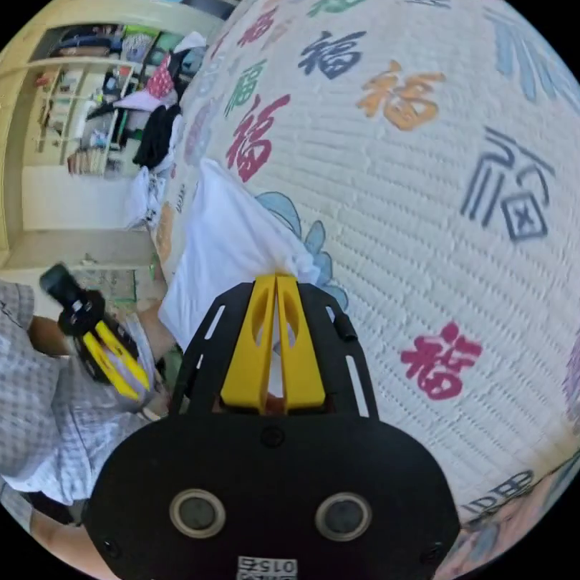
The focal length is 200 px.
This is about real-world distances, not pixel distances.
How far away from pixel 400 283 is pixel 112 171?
2.479 m

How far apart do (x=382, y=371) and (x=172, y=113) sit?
2.340 feet

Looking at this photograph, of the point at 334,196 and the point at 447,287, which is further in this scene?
the point at 334,196

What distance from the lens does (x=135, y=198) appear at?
1.604ft

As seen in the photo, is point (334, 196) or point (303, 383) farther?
point (334, 196)

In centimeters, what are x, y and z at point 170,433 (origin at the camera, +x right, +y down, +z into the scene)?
(-3.2, 4.1, 4.2)

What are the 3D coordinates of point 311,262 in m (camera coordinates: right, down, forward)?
(0.016, -0.020, 0.143)

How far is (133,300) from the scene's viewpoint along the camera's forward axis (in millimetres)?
1385

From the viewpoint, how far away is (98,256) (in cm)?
146.4

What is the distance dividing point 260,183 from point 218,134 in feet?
0.552

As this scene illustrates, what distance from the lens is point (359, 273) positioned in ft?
0.398

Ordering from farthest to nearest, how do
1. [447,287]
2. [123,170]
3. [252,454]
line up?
[123,170] → [447,287] → [252,454]

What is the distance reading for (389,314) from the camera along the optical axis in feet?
0.363

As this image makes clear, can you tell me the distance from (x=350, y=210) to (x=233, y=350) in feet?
0.350

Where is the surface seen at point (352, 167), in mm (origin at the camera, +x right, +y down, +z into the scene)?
(42, -79, 114)

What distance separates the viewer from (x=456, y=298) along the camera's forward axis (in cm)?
8.3

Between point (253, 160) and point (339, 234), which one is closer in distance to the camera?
point (339, 234)

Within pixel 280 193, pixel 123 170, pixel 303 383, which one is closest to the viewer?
pixel 303 383

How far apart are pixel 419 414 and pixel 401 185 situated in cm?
13.5

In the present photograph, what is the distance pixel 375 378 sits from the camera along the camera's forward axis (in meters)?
0.117

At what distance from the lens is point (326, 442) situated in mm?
45

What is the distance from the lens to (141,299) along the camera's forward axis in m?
1.435

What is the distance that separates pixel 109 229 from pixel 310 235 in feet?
9.591
